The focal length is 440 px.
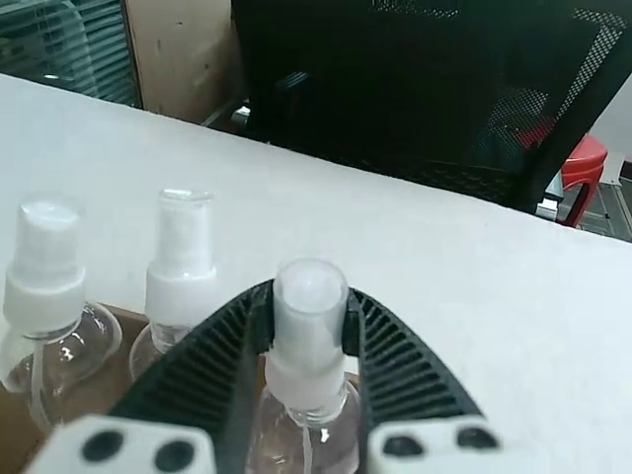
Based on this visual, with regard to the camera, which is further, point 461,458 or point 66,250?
point 66,250

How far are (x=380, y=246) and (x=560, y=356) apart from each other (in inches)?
5.89

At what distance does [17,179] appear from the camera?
1.242 ft

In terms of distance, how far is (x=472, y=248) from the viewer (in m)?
0.377

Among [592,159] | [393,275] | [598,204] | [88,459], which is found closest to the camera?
[88,459]

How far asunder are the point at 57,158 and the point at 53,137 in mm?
38

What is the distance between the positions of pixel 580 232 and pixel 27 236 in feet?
1.394

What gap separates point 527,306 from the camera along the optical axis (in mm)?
334

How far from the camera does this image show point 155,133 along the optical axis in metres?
0.457

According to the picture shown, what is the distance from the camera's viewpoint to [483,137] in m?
0.546

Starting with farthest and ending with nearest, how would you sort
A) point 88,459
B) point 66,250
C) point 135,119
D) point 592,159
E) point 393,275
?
point 592,159 → point 135,119 → point 393,275 → point 66,250 → point 88,459

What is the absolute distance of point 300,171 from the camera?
0.436 metres

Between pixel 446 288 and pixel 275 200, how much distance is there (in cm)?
16.6

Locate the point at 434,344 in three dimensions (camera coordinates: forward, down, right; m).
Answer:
(0.298, 0.071, 0.073)

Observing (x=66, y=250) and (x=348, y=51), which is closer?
(x=66, y=250)

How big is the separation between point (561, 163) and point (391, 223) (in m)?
0.277

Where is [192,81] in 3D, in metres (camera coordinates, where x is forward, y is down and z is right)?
(1.214, -0.424, -0.362)

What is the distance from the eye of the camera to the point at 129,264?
1.066 ft

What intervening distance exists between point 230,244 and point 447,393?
279 millimetres

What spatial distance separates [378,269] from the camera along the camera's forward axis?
34.6 centimetres

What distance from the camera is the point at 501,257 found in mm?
373

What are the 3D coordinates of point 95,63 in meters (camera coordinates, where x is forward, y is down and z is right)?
(1.021, -0.397, -0.525)
